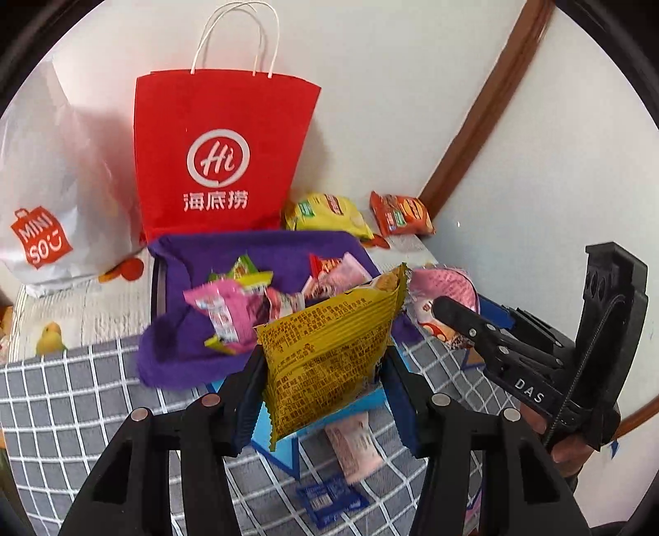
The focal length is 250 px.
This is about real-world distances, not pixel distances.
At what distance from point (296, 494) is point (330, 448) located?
0.068m

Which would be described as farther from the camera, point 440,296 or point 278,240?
point 278,240

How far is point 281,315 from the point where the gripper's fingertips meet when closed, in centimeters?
15.9

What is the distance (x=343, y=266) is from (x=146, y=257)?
1.046ft

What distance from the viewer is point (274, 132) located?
0.919 feet

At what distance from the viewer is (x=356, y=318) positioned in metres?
0.096

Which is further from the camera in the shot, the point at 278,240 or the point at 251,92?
the point at 278,240

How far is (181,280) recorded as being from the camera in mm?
314

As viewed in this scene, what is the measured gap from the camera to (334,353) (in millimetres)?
92

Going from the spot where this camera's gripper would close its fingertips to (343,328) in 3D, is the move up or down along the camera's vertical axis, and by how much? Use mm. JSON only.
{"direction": "up", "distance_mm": 19}

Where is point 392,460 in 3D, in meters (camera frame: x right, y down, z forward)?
(0.082, 0.212, 0.248)

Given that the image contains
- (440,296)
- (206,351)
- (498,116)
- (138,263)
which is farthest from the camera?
(498,116)

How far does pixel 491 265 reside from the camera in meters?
0.557

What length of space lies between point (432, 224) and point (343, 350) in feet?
2.143

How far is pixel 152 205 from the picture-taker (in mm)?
277

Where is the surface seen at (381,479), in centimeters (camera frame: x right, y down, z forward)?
(6.6, 22.4, 22.6)

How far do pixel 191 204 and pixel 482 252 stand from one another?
0.665 m

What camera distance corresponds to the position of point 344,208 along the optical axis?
0.508m

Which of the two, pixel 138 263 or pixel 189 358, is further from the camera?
pixel 138 263

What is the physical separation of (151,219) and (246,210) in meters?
0.147

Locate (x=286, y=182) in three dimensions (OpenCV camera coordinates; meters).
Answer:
(-0.056, -0.154, 0.350)

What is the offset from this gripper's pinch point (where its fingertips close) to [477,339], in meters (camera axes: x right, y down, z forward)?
(0.101, 0.000, 0.013)

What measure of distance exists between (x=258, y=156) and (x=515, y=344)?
0.345 meters

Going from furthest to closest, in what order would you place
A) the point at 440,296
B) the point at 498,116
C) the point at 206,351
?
the point at 498,116, the point at 206,351, the point at 440,296

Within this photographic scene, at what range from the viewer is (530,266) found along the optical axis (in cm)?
45.9

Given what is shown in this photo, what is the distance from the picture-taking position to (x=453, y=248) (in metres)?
0.659

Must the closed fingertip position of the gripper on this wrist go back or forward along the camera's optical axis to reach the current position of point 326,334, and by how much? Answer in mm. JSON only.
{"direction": "back", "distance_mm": 36}
